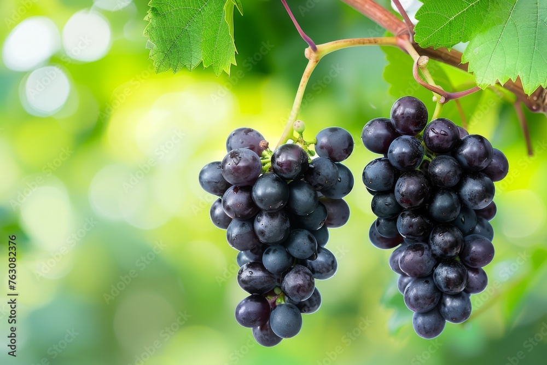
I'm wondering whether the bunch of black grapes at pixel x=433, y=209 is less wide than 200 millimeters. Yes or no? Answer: yes
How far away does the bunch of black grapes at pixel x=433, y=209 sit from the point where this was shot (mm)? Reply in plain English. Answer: About 294 millimeters from the camera.
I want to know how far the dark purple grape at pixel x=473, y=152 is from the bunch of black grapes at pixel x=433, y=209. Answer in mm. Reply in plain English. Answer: My estimate is 35 millimeters.
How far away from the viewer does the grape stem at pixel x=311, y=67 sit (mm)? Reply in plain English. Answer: The depth is 317 millimeters.
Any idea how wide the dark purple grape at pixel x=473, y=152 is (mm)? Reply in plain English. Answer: Around 20 millimeters, I'd say.
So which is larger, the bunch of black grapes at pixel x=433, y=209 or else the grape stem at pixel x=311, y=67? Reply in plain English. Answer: I'd go with the bunch of black grapes.
